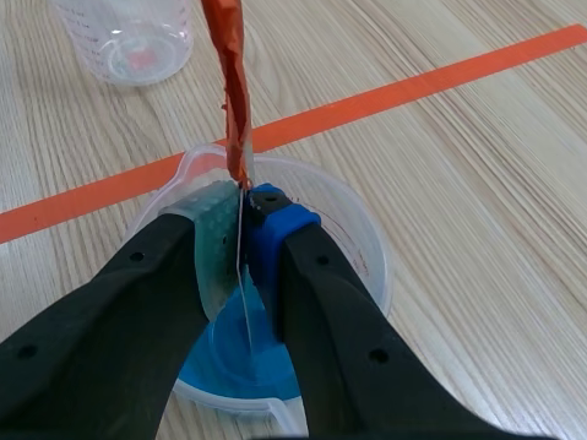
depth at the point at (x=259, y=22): 0.356 metres
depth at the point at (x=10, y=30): 0.344 metres
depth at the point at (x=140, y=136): 0.297 metres
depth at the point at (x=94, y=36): 0.272 metres
